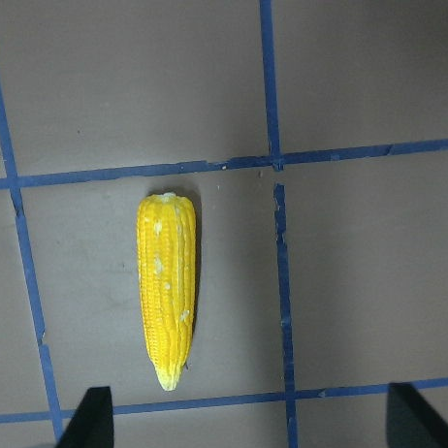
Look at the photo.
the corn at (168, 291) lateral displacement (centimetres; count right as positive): -5
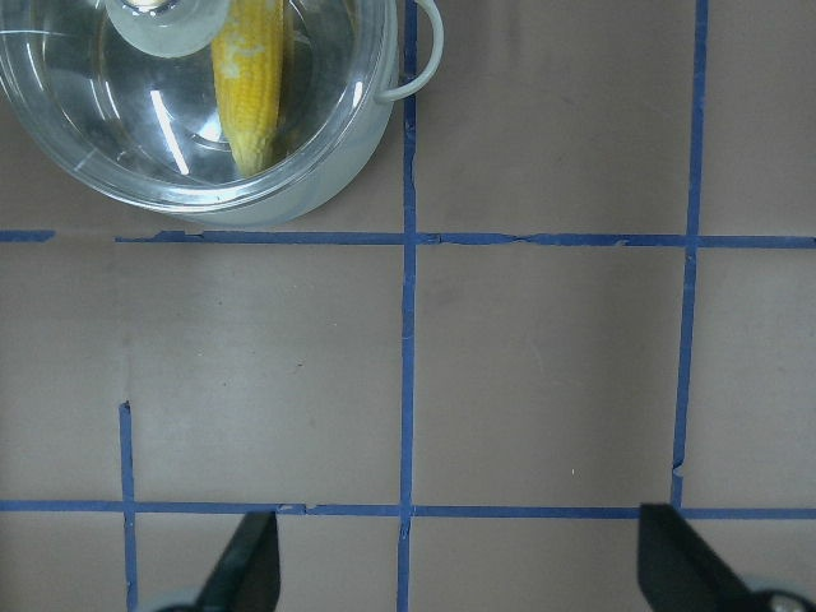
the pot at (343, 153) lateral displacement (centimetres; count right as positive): -6
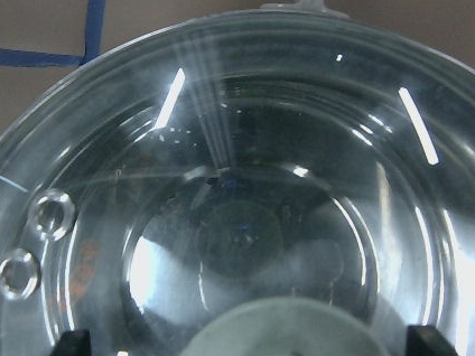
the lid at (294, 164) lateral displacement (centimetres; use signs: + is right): 3
